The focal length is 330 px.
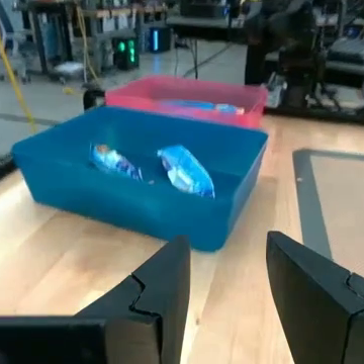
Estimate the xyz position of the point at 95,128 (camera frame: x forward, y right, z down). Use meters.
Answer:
(0.482, -0.125, -0.077)

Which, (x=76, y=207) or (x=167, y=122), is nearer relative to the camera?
(x=76, y=207)

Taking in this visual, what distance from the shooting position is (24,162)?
358 millimetres

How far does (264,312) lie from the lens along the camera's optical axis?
0.259 metres

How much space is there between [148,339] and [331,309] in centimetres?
3.7

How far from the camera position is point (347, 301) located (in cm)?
6.1

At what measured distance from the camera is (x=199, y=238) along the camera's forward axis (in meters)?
0.298

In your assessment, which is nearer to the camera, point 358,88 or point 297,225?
point 297,225

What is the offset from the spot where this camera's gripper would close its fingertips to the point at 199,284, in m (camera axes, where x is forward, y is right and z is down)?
(0.175, 0.001, 0.069)

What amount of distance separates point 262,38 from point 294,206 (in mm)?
281

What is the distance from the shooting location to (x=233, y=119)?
505 millimetres

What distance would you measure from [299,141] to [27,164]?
1.421 ft

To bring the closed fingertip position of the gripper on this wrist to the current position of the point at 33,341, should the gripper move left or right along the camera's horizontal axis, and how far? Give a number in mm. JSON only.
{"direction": "left", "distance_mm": 31}

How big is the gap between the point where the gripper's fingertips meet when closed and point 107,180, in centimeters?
22.2

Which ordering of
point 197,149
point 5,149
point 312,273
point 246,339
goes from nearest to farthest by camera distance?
point 312,273 < point 246,339 < point 197,149 < point 5,149

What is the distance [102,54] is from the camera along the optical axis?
4.055 m

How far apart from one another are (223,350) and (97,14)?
4337 mm

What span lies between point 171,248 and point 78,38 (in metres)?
4.298

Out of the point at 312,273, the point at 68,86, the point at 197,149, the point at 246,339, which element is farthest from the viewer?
the point at 68,86

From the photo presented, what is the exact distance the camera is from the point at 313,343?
0.236ft

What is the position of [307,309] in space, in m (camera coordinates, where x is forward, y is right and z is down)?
(0.075, 0.029, 0.030)

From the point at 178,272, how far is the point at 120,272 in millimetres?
232

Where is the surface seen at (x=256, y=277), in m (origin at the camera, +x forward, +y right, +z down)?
(0.292, 0.067, 0.086)

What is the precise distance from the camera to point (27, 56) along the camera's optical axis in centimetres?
404.1

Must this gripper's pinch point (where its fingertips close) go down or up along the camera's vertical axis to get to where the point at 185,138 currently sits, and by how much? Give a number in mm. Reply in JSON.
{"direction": "up", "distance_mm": 81}

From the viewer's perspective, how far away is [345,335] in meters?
0.059
